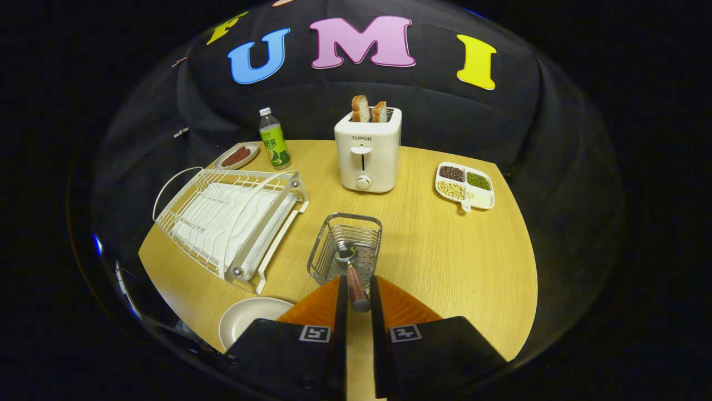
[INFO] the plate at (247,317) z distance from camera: 190 millimeters
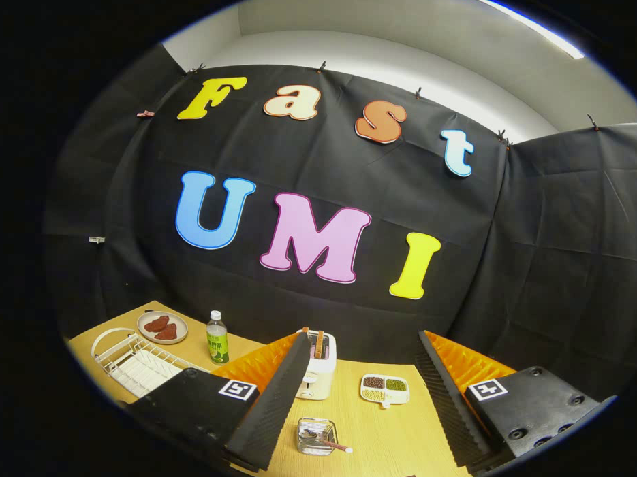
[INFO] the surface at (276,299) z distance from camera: 740 millimeters
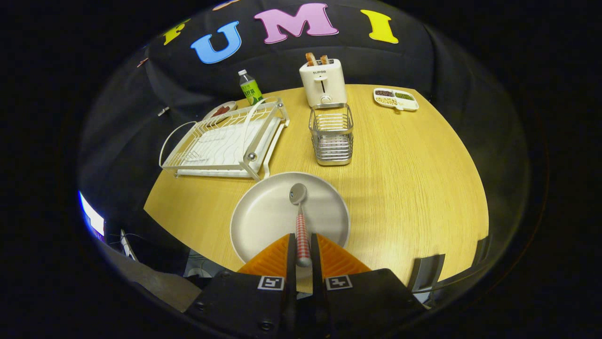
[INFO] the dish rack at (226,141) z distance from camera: 432 millimeters
